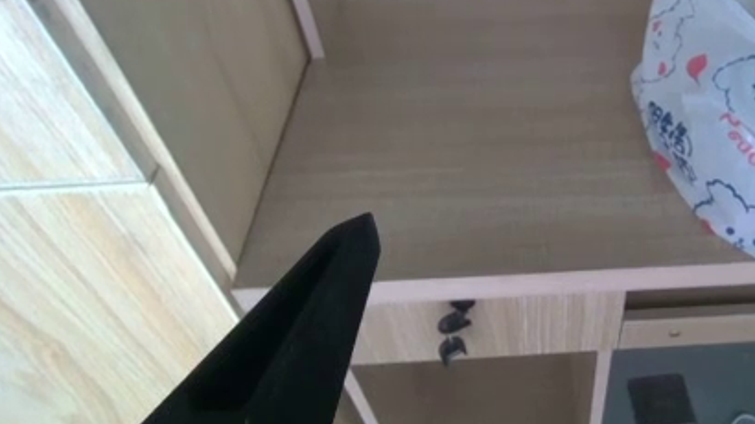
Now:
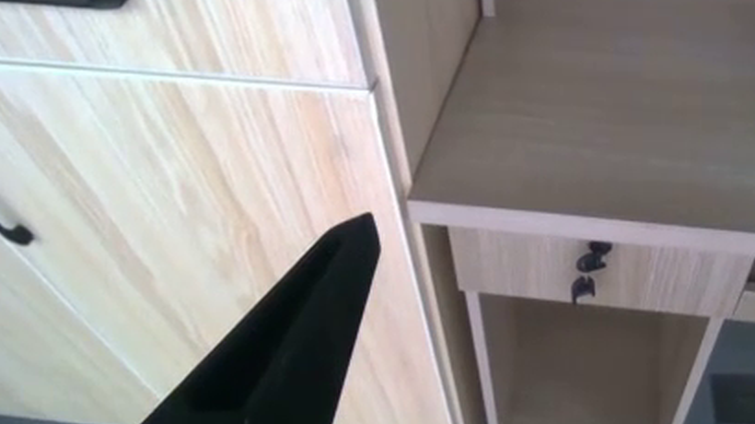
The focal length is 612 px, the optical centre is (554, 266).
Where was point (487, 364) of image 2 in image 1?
out of view
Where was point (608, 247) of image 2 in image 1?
[471, 304]
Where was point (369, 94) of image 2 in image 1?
[149, 186]
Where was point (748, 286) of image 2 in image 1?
[626, 316]
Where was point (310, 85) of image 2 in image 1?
[74, 184]
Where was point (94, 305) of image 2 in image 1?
out of view
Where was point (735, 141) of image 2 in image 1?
[591, 167]
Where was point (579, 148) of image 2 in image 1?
[424, 199]
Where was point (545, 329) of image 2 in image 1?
[449, 366]
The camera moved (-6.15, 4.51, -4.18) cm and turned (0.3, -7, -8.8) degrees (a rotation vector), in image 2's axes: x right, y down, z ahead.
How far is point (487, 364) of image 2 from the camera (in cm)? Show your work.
Match in image 1: out of view, so can't triangulate
Depth by eye ≈ 81.4 cm
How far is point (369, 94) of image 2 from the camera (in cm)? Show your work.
Match in image 1: (149, 186)
Lens distortion: small
Corrected for the turn = (149, 186) rotated by (-0.3, 7, 8.8) degrees = (264, 143)
Shift in x = 264 - 369 = -105 px
Pixels from centre = 264 - 554 = -290 px
Depth = (focal length * move right - pixels from centre * move ahead) / shift = (612 * (-6.15) - (-290) * (-4.18)) / (-105) = (-3763.8 - 1212.2) / (-105) = -4976 / (-105) = 47.4 cm
